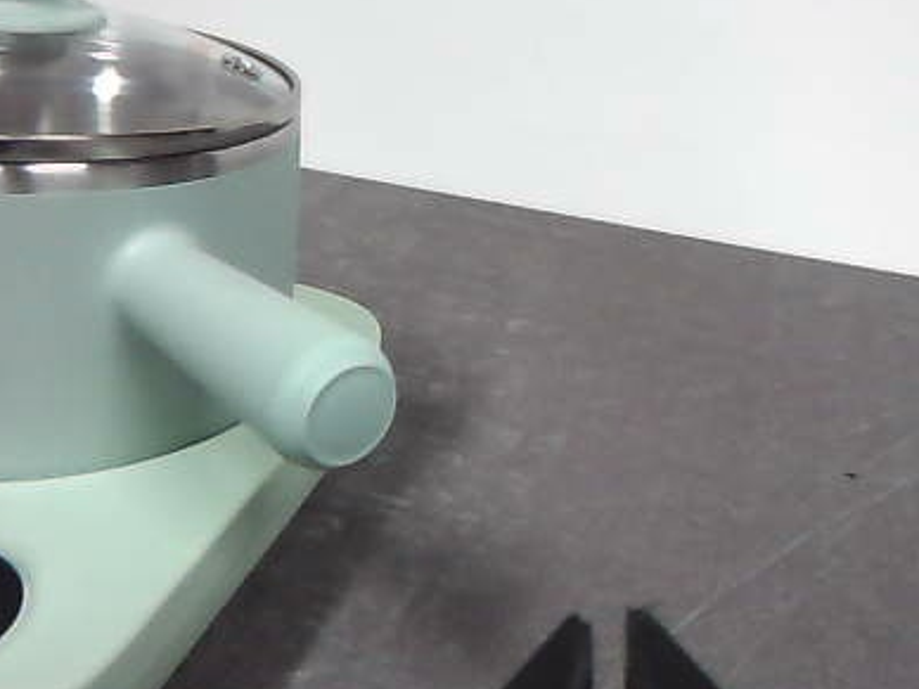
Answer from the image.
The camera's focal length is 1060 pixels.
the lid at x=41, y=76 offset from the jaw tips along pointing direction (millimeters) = 179
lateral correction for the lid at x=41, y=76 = left
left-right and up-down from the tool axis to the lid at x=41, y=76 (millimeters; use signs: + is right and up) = (-143, 49)
